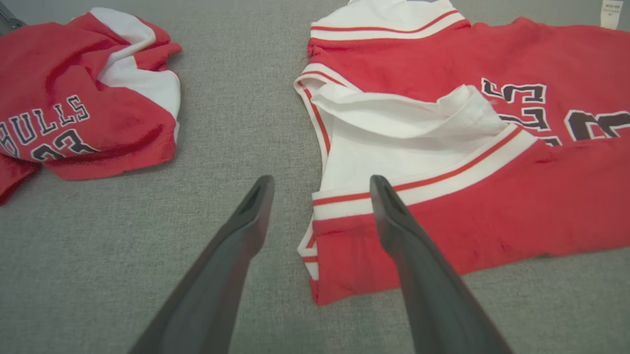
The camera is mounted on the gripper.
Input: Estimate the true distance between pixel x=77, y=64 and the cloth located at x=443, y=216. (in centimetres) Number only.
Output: 28.9
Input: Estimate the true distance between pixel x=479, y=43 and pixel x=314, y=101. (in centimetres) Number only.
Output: 17.5
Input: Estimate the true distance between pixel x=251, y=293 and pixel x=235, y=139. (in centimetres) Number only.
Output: 10.6
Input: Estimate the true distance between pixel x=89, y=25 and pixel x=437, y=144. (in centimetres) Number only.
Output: 31.1
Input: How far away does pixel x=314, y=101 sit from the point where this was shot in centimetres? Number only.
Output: 17.5
